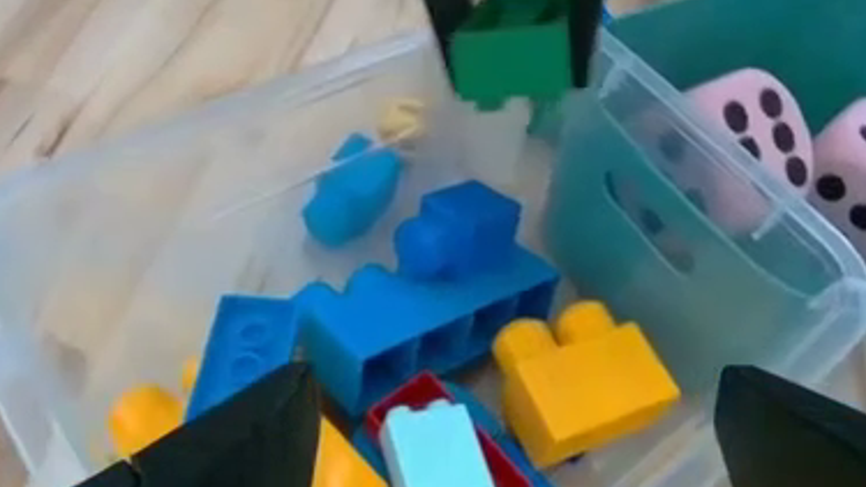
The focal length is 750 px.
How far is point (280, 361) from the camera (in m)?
0.280
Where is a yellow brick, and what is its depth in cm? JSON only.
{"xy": [587, 377], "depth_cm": 31.5}
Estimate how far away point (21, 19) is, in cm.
45.6
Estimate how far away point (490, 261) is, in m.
0.356
